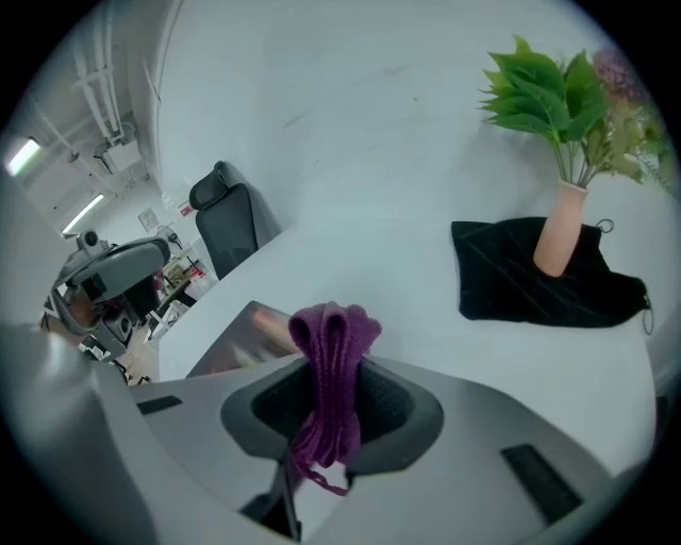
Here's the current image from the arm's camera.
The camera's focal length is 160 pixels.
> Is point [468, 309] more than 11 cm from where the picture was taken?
yes
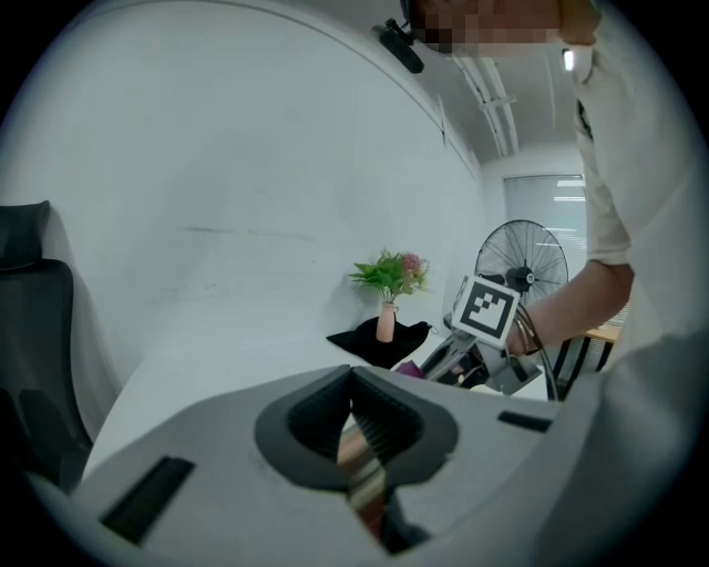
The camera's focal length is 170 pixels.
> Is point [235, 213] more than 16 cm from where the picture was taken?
yes
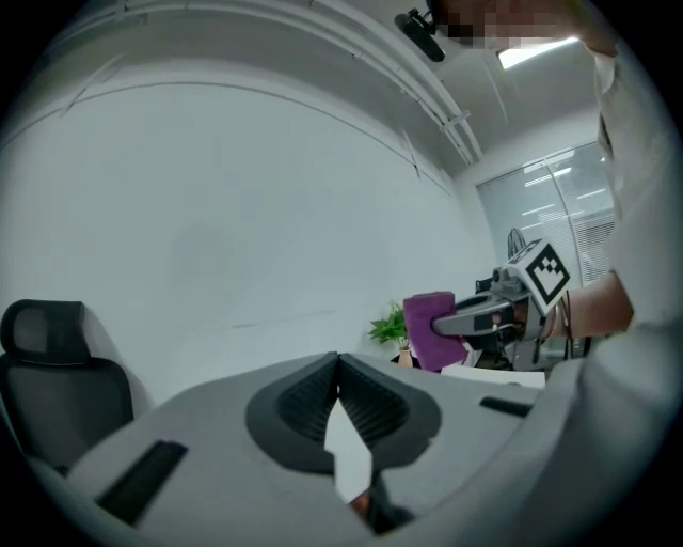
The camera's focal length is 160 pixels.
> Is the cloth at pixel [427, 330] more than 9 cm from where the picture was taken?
yes
